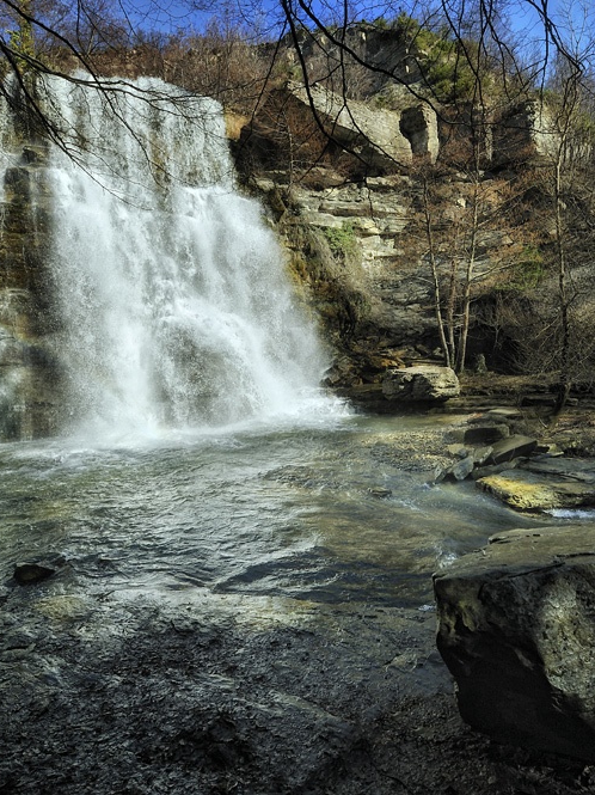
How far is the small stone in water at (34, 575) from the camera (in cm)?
373.7
